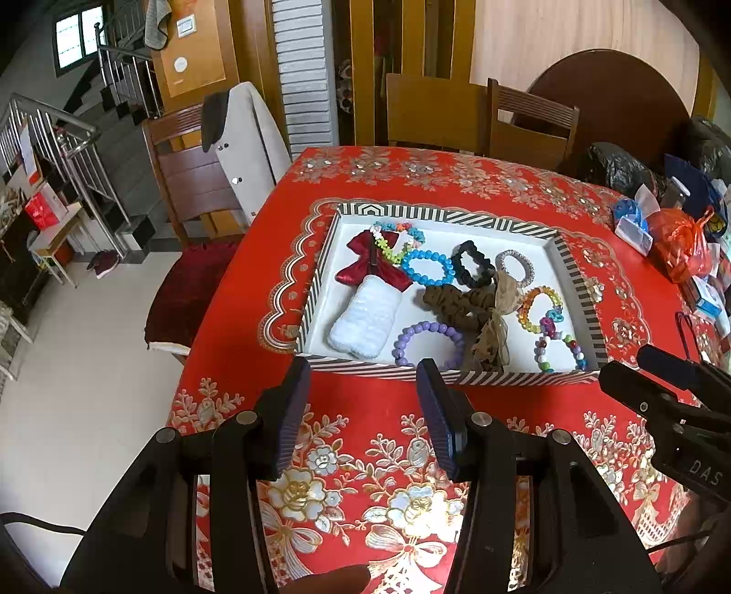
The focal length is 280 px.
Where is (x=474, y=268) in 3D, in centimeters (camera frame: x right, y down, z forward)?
(14.2, -3.9, 33.5)

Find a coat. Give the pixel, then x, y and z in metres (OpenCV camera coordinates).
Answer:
(247, 142), at (-0.335, -0.458, 0.682)

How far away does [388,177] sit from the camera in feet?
1.57

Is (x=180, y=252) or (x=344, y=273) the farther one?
(x=180, y=252)

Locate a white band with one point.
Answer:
[363,320]

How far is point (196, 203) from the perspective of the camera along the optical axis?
2.581ft

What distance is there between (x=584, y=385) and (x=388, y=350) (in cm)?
23.2

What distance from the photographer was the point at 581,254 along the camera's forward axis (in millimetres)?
361

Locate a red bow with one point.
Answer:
[366,270]

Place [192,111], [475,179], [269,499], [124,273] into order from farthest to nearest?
1. [124,273]
2. [192,111]
3. [475,179]
4. [269,499]

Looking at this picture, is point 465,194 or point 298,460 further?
point 465,194

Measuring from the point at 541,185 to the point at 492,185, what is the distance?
148 millimetres

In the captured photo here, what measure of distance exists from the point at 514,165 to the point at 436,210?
382mm

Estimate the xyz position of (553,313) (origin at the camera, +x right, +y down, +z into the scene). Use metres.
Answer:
(0.235, 0.018, 0.287)

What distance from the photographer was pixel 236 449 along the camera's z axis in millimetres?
62

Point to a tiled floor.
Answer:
(82, 357)

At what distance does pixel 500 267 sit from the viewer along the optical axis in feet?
1.08

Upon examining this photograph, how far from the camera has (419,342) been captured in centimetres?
27.4

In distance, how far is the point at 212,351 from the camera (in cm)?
27.4

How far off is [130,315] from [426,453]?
1735mm

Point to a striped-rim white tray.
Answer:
[448,215]

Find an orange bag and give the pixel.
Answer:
(681, 247)

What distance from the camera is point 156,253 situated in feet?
5.03
